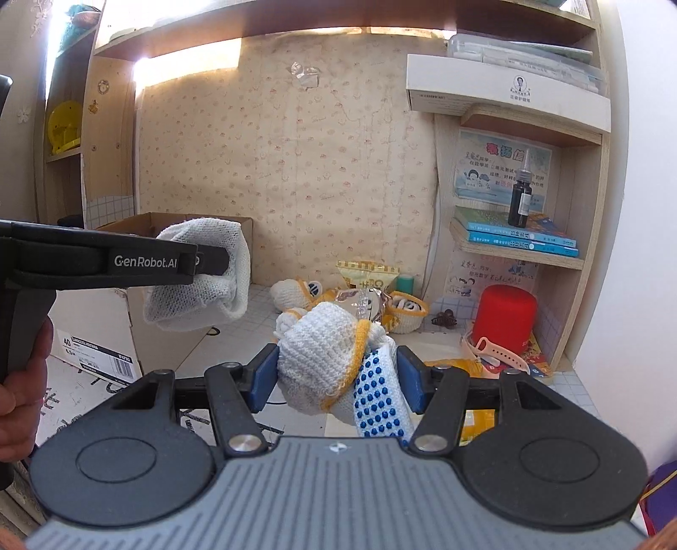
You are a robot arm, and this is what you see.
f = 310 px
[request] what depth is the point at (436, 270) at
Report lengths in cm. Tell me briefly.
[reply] Estimated at 45 centimeters.
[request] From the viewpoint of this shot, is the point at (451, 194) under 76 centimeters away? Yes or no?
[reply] yes
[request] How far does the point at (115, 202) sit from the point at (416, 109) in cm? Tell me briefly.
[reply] Roughly 57 centimeters.
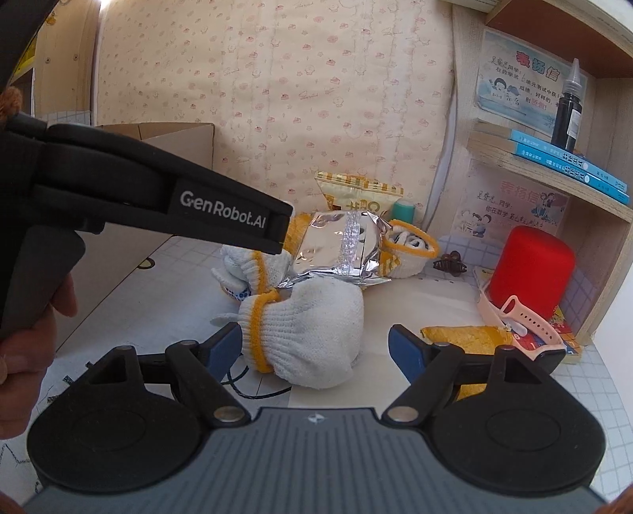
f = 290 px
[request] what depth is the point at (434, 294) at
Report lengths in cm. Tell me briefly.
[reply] Estimated at 27 centimeters.
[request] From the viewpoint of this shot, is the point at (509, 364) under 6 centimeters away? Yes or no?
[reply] no
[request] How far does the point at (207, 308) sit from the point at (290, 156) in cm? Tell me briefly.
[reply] Roughly 22 centimeters.
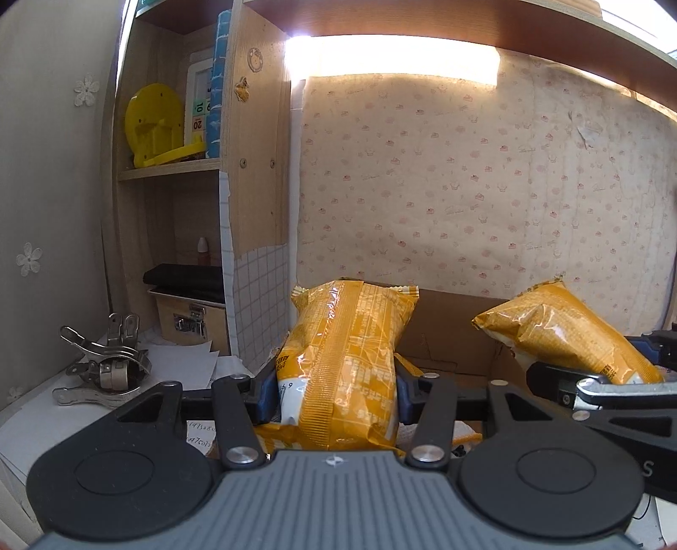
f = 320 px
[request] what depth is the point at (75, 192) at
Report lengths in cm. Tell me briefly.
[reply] Estimated at 26 centimeters.
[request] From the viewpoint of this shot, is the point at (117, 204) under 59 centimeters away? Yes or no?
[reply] yes
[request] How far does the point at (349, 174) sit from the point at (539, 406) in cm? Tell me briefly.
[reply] Roughly 35 centimeters.
